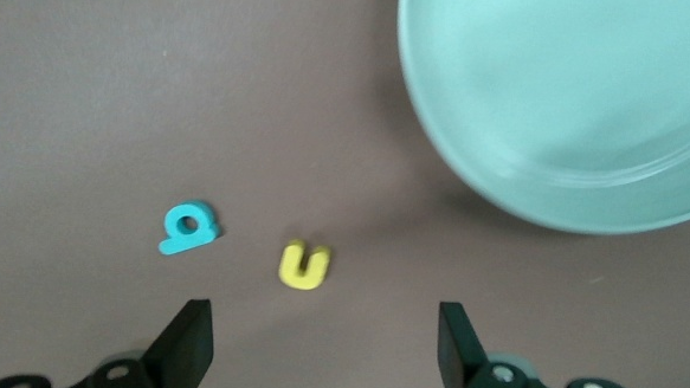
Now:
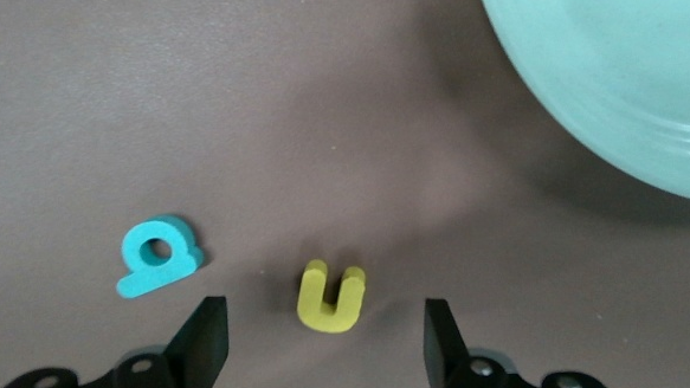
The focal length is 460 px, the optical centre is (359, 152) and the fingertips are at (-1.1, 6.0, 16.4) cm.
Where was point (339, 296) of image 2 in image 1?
[310, 265]
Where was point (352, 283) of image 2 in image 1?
[319, 256]
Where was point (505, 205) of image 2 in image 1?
[425, 212]
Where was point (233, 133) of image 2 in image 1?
[245, 149]
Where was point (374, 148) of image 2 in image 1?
[340, 167]
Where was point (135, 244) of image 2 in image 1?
[173, 219]
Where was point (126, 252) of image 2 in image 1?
[166, 224]
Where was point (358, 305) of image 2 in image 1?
[322, 272]
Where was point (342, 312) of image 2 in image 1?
[311, 276]
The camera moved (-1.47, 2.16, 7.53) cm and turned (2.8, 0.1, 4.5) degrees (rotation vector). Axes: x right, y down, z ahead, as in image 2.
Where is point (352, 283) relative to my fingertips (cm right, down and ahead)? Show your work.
Match in image 1: (319, 256)
Lens distortion: small
Without the rotation = (319, 256) rotated by (-2.8, -0.1, -4.5) degrees = (327, 283)
Disparity in x = 327 - 352 = -25 px
Pixels from centre = 327 - 359 = -32 px
Depth = (focal length * move right - pixels from centre * move ahead) / disparity = (460 * (-1.47) - (-32) * 7.53) / (-25) = (-676.2 - (-240.96)) / (-25) = -435.24 / (-25) = 17.4 cm
Right of the camera = (x - centre x) * depth / focal length = (352 - 359) * 17.4 / 460 = -0.3 cm
Down from the camera = (y - centre y) * depth / focal length = (283 - 152) * 17.4 / 460 = 5.0 cm
Offset = (right, down, depth) - fingertips = (-0.3, 5.0, 17.4) - (-1.1, 6.0, 16.4) = (0.8, -1.0, 1.0) cm
Between the fingers? maybe
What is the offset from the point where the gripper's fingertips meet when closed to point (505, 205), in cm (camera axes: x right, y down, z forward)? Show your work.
Match in image 1: (425, 212)
Lens distortion: small
Without the rotation = (425, 212) rotated by (-2.8, -0.1, -4.5) degrees = (430, 230)
Disparity in x = 430 - 505 = -75 px
Pixels from centre = 430 - 359 = 71 px
Depth = (focal length * move right - pixels from centre * move ahead) / disparity = (460 * (-1.47) - 71 * 7.53) / (-75) = (-676.2 - 534.63) / (-75) = -1210.83 / (-75) = 16.1 cm
Right of the camera = (x - centre x) * depth / focal length = (505 - 359) * 16.1 / 460 = 5.1 cm
Down from the camera = (y - centre y) * depth / focal length = (205 - 152) * 16.1 / 460 = 1.9 cm
Offset = (right, down, depth) - fingertips = (5.1, 1.9, 16.1) - (-1.1, 6.0, 16.4) = (6.2, -4.1, -0.3) cm
Between the fingers? no
